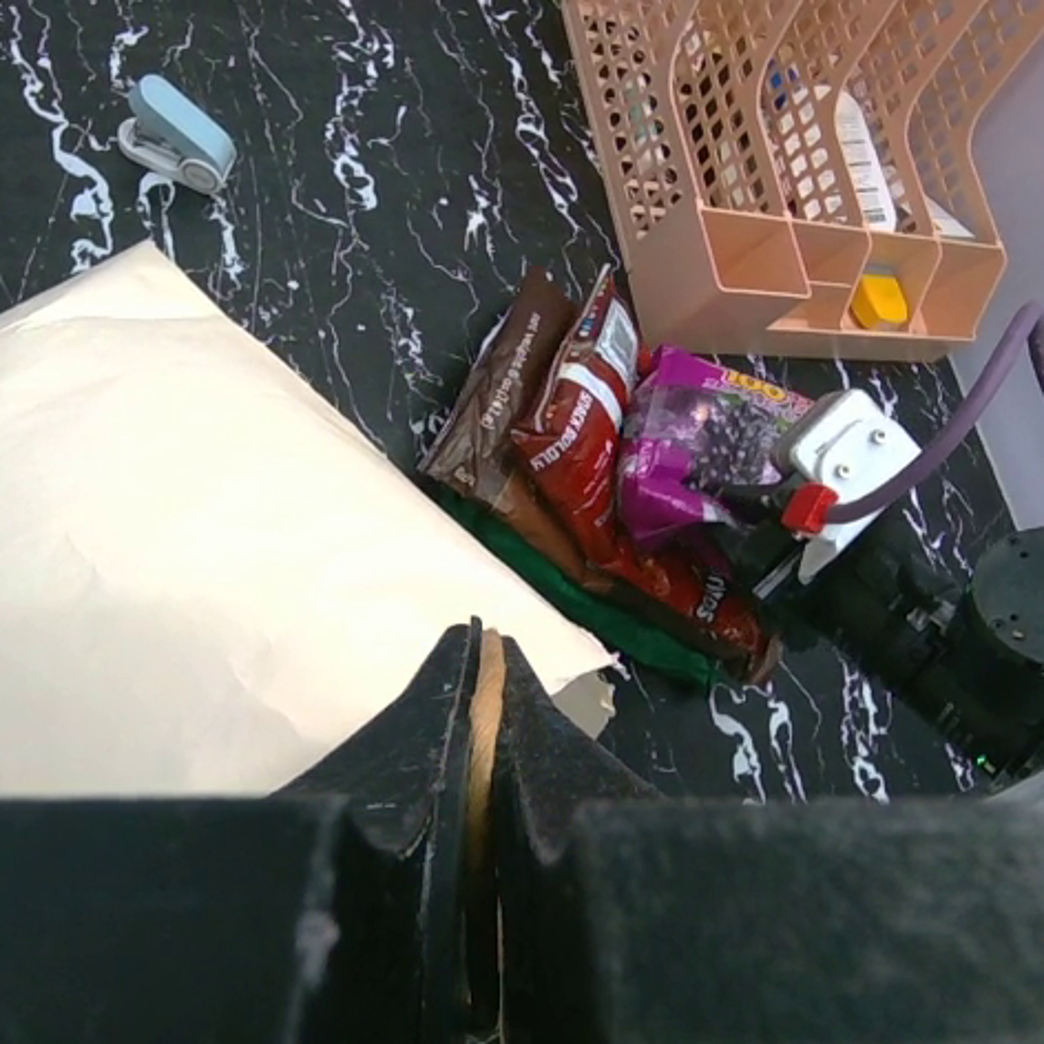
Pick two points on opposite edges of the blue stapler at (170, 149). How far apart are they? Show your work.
Physical size ≈ 4.9 cm
Opposite edges: (156, 174), (196, 105)
Size in pixels = √((196 − 156)² + (174 − 105)²) = 80 px
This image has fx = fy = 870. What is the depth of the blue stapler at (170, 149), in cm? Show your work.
Distance = focal length × physical size ÷ size in pixels = 870 × 4.9 ÷ 80 = 53.3 cm
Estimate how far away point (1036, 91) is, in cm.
73.8
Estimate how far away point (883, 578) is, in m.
0.383
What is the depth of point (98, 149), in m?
0.511
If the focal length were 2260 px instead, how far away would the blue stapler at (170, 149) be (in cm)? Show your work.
Distance = focal length × physical size ÷ size in pixels = 2260 × 4.9 ÷ 80 = 138.4 cm
